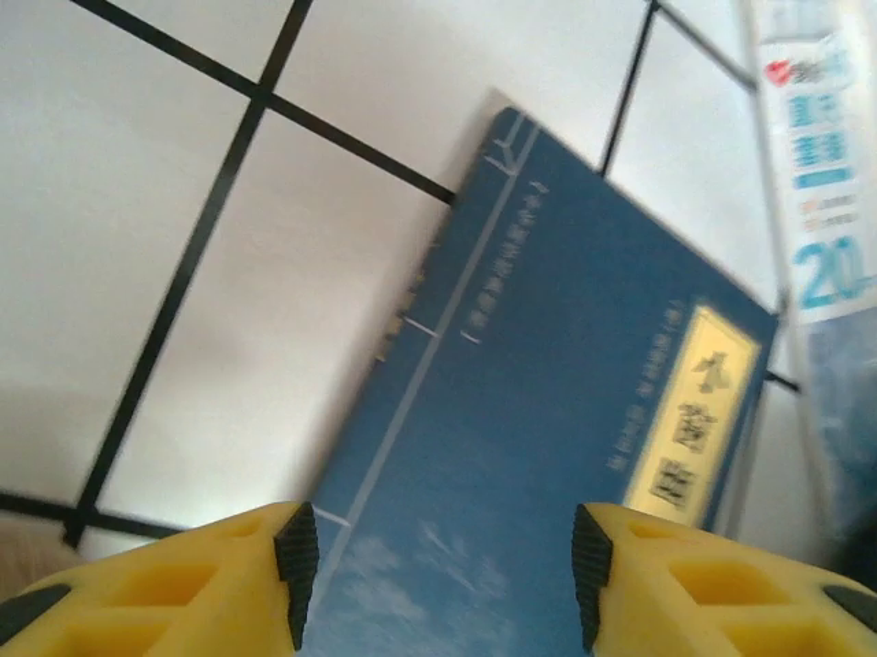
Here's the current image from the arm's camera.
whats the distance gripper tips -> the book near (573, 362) 76 millimetres
